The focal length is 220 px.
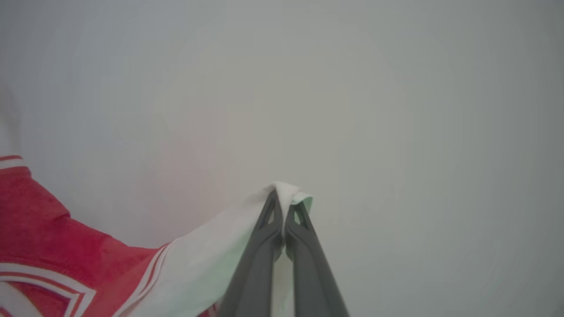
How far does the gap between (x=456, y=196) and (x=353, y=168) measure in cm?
11.4

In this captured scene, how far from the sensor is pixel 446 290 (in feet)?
0.803

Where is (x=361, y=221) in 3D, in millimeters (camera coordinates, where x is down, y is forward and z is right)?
(74, 257, 94)

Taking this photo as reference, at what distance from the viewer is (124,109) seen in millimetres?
377

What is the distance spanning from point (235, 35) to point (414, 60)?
0.246 meters

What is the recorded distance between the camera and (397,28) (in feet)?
0.889

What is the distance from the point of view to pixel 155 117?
0.347 m

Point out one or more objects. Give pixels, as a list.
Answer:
- garment (48,237)

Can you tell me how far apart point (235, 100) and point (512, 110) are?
33.0cm

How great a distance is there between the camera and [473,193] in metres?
0.231

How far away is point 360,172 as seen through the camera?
25.3 centimetres

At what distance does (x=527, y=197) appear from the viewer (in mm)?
221

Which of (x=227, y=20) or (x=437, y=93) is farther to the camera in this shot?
(x=227, y=20)

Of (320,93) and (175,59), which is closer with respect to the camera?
(320,93)

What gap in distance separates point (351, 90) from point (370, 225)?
16.0 centimetres

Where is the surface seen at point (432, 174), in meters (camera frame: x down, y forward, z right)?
(0.018, 0.238, 0.166)

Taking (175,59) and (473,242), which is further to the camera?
(175,59)

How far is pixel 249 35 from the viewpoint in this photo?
31.8cm
